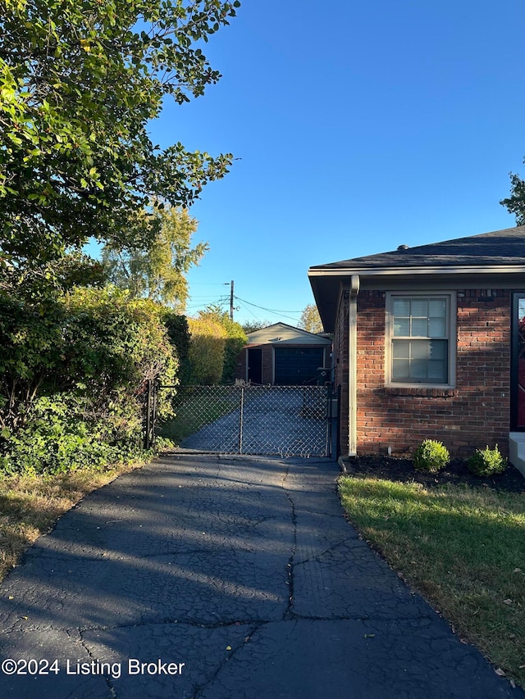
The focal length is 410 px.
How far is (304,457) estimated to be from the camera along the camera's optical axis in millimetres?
6996

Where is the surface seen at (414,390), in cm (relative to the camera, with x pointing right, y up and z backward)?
(232, -63, -630)

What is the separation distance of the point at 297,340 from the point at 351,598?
19.4m

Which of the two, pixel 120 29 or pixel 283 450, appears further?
pixel 283 450

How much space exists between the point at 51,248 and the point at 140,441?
3.43 m

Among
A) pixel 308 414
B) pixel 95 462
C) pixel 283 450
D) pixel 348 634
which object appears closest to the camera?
pixel 348 634

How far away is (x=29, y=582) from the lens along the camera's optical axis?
3.09 meters

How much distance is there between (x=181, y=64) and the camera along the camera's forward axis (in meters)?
4.63

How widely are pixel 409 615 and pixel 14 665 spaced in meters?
2.34

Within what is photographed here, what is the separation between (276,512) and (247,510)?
0.33 metres

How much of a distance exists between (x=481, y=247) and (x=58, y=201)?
634 centimetres

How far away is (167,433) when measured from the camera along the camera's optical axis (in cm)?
835

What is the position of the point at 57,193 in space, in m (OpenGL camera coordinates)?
(-2.03, 1.55, -4.10)

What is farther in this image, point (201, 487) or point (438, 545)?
point (201, 487)

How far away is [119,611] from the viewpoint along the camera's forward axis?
2.71 m

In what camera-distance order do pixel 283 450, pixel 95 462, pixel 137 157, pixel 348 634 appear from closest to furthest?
pixel 348 634 → pixel 137 157 → pixel 95 462 → pixel 283 450

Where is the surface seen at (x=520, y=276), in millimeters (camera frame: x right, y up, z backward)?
(3770, 1067, -6039)

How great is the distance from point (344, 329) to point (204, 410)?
21.3ft

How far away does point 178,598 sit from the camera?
9.46 feet

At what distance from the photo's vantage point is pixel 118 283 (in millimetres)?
28375

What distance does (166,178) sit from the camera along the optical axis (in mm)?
4828

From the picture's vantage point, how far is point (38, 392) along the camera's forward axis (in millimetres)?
5656
